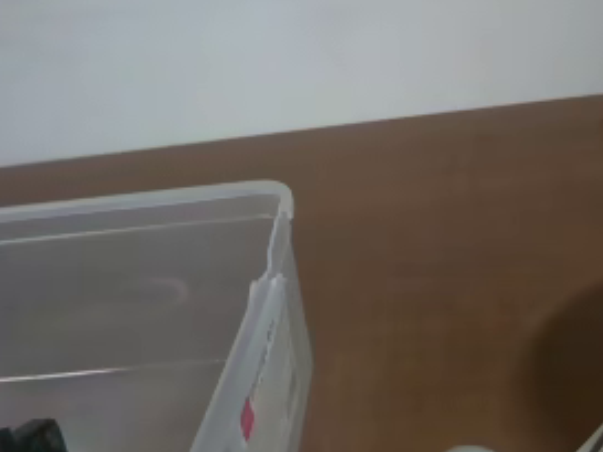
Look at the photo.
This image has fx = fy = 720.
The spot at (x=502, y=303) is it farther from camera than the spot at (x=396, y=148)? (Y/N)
N.
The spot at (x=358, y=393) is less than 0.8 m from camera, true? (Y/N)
Y.
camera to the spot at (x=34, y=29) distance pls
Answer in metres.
Approx. 0.650 m.
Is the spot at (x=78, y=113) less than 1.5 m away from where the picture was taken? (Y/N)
Y.
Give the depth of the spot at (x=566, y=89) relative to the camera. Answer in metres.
Approx. 0.600 m.
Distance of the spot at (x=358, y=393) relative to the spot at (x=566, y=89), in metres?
Approx. 0.383 m.
